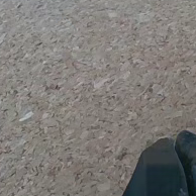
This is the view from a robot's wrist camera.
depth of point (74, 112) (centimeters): 12
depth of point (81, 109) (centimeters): 12
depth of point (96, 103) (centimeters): 12
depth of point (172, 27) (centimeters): 14
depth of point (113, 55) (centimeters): 14
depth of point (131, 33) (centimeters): 14
